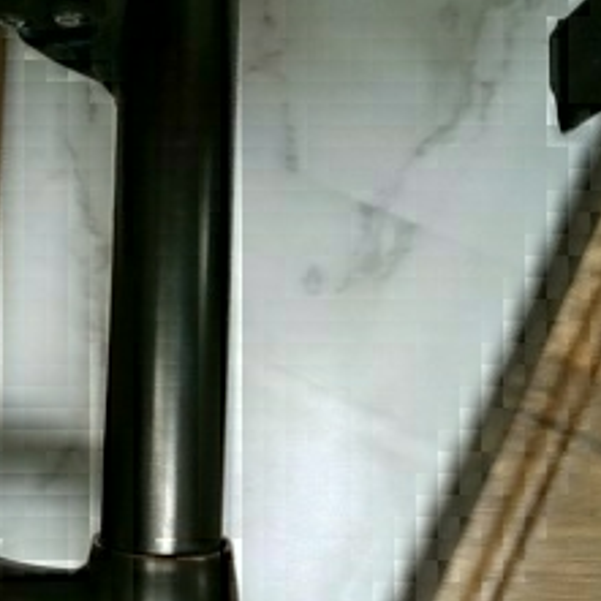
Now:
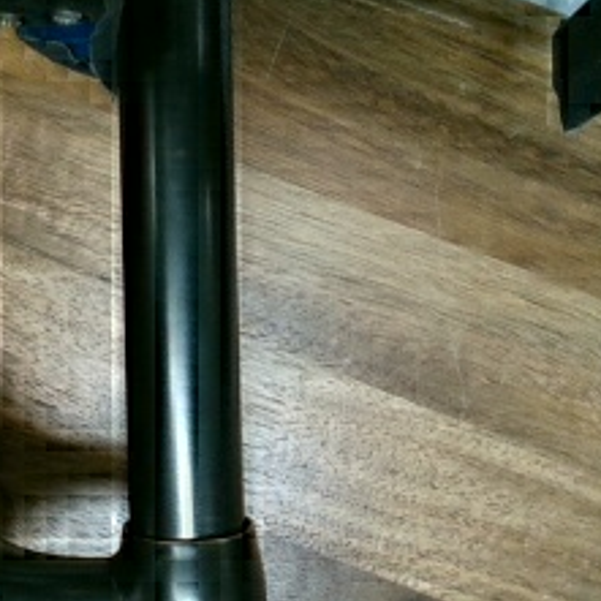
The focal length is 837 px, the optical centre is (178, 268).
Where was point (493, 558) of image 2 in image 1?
out of view
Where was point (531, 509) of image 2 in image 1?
out of view
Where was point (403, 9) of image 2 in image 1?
out of view
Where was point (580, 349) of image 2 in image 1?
out of view
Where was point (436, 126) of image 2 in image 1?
out of view
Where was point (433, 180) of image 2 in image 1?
out of view
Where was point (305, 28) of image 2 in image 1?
out of view
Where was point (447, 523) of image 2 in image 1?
out of view
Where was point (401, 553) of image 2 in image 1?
out of view
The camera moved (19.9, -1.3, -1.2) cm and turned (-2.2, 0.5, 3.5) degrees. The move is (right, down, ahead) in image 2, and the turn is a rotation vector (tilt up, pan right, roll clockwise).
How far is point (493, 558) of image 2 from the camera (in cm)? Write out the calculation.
In image 1: out of view, so can't triangulate
Depth ≈ 22.0 cm
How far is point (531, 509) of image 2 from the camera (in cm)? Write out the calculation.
In image 1: out of view, so can't triangulate
Depth ≈ 22.0 cm
